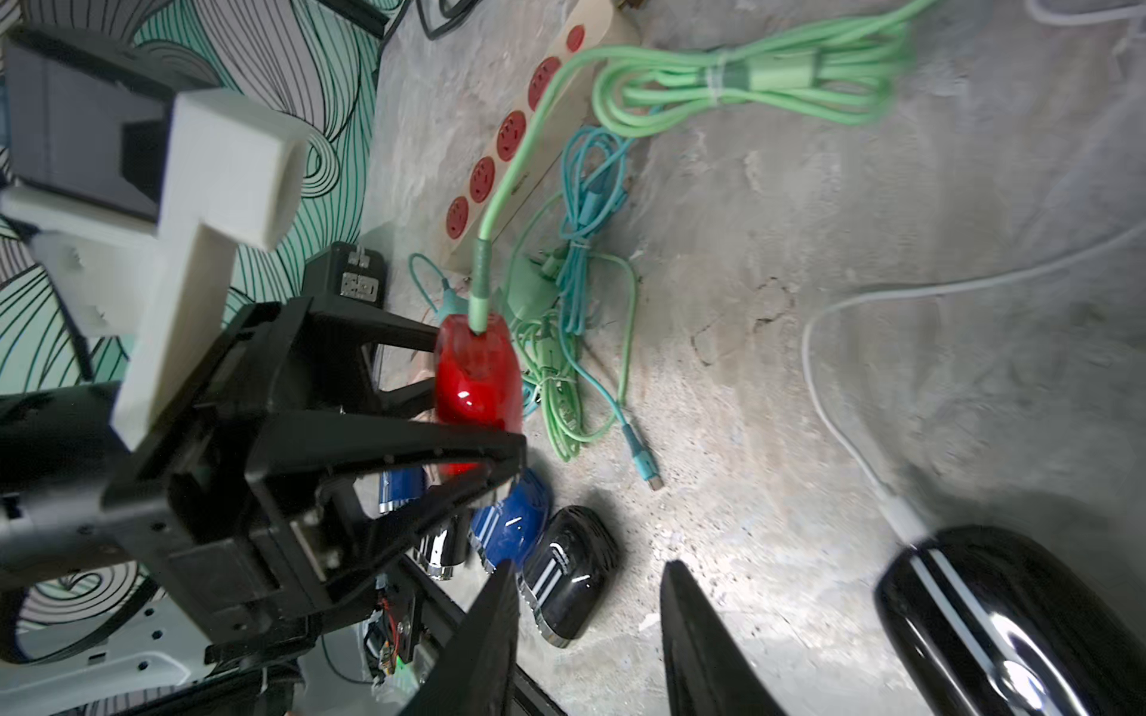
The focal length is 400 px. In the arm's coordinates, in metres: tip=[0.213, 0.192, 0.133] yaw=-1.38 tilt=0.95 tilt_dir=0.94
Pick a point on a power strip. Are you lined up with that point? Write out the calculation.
Power strip: pixel (598, 25)
Spot straight below the gripper: (776, 508)
Error right in the image ≈ -0.080 m
Error up in the image ≈ 0.277 m
Image right, in the arm's axes = (cos(yaw), sin(yaw)) = (cos(-1.38), sin(-1.38)) = (0.190, -0.982)
Image up, in the arm's axes = (-sin(yaw), cos(yaw)) = (0.982, 0.190)
Move = error right × image right + error up × image up = -0.080 × (0.190, -0.982) + 0.277 × (0.982, 0.190) = (0.257, 0.131) m
New position = tip + move = (0.213, 0.192) + (0.257, 0.131) = (0.470, 0.323) m
Distance to move = √(0.257² + 0.131²) = 0.288 m
Lined up (within 0.02 m)? 0.288 ≥ 0.02, so no
